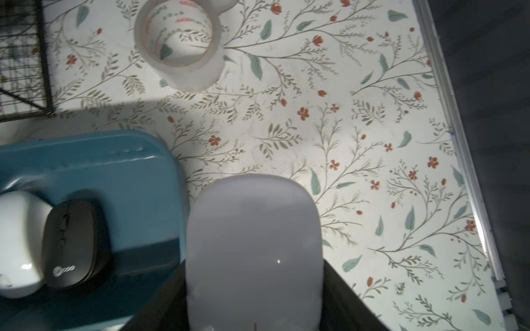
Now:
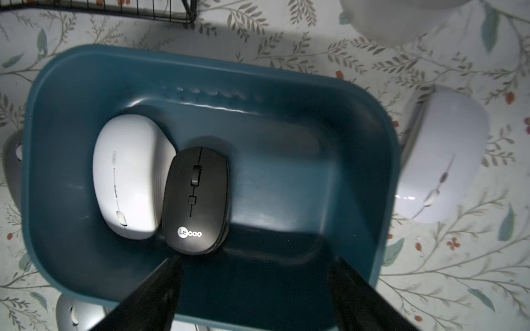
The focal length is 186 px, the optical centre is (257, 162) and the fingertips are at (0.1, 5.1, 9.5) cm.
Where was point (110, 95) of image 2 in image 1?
out of view
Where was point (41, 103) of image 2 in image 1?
out of view
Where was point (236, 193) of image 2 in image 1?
[113, 227]
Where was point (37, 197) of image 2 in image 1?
out of view
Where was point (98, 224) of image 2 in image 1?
out of view
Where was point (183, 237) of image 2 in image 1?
[59, 275]
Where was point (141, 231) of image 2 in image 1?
[27, 286]
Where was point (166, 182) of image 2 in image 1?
[43, 237]
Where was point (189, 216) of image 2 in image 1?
[61, 256]
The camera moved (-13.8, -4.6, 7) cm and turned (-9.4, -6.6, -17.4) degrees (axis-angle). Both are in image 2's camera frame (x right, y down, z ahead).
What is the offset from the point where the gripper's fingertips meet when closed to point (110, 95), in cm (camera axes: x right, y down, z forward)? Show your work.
Same point in image 1: out of view, so can't triangulate
Depth ≈ 16.0 cm
Right of the camera ≈ -12.7 cm
Down from the camera ≈ -5.4 cm
From the fingertips = (right, down, depth) − fingertips = (-12.7, -5.4, 16.0) − (0.1, 5.1, 9.5) = (-12.8, -10.5, 6.5) cm
If I closed now, would that point be between the fingertips? no
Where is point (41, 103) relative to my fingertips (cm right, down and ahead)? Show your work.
Same point in image 1: out of view, so can't triangulate
Depth ≈ 12.4 cm
Right of the camera ≈ -14.5 cm
Down from the camera ≈ -3.7 cm
From the fingertips = (right, down, depth) − fingertips = (-14.5, -3.7, 12.4) − (0.1, 5.1, 9.5) = (-14.6, -8.8, 2.9) cm
If I closed now, would that point be between the fingertips? no
